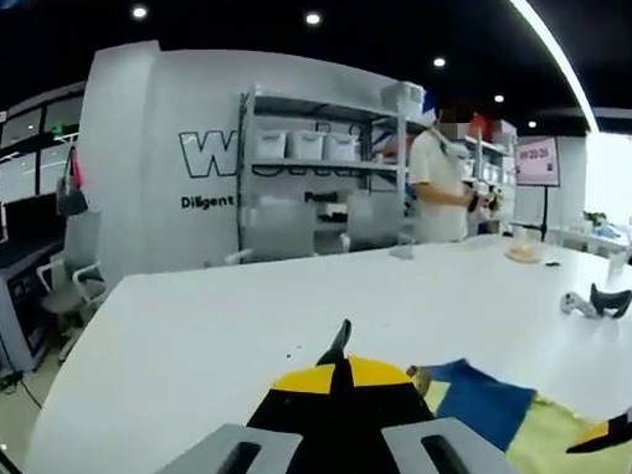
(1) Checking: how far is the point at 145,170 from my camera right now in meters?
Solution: Around 2.09 m.
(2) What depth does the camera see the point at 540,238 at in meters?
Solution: Around 1.56 m.
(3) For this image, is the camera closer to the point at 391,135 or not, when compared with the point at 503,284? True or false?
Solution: False.
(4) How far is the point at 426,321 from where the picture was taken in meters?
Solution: Around 0.54 m.
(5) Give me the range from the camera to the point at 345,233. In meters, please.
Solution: Around 2.18 m.
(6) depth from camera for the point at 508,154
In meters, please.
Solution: Around 3.51 m.
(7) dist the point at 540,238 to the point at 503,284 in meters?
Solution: Around 1.46 m.
